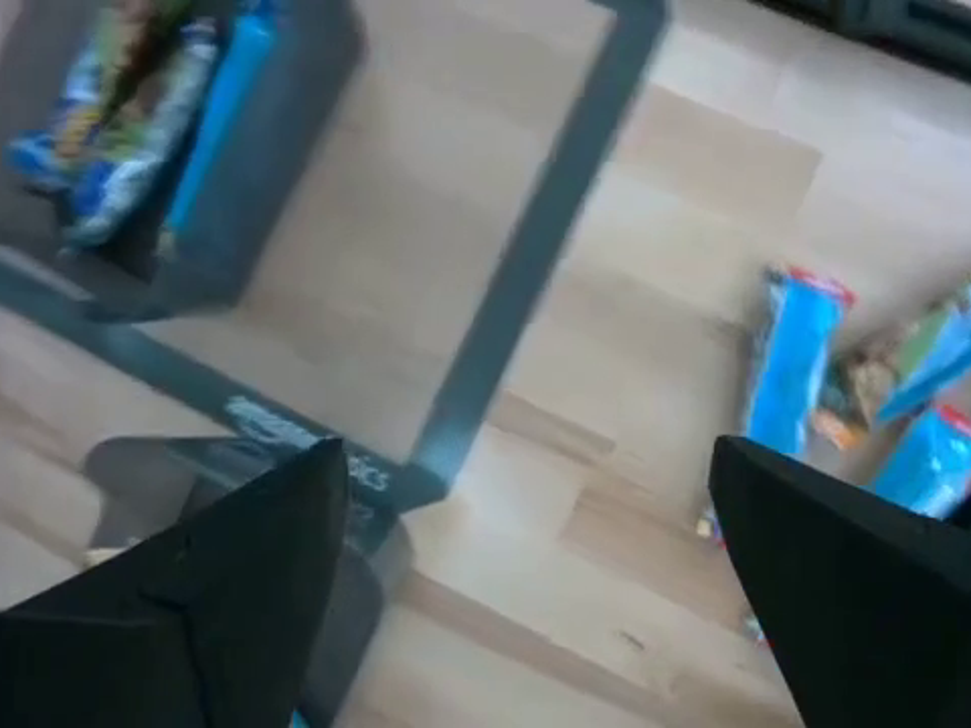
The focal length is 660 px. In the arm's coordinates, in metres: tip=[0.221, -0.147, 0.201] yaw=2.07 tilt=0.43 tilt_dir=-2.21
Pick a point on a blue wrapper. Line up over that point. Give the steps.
Blue wrapper: pixel (953, 451)
Going straight down, the gripper lands at: (590, 411)
Gap right in the picture ≈ 0.150 m
Gap up in the picture ≈ -0.015 m
Picture right, in the arm's axes = (cos(yaw), sin(yaw)) = (cos(2.07), sin(2.07)) = (-0.479, 0.878)
Picture up, in the arm's axes = (-sin(yaw), cos(yaw)) = (-0.878, -0.479)
Move = gap right × picture right + gap up × picture up = 0.150 × (-0.479, 0.878) + (-0.015) × (-0.878, -0.479) = (-0.059, 0.139) m
Target = tip + move = (0.221, -0.147) + (-0.059, 0.139) = (0.162, -0.008) m
Distance to move = √((-0.059)² + 0.139²) = 0.151 m
Already lined up (within 0.02 m)? 0.151 ≥ 0.02, so no
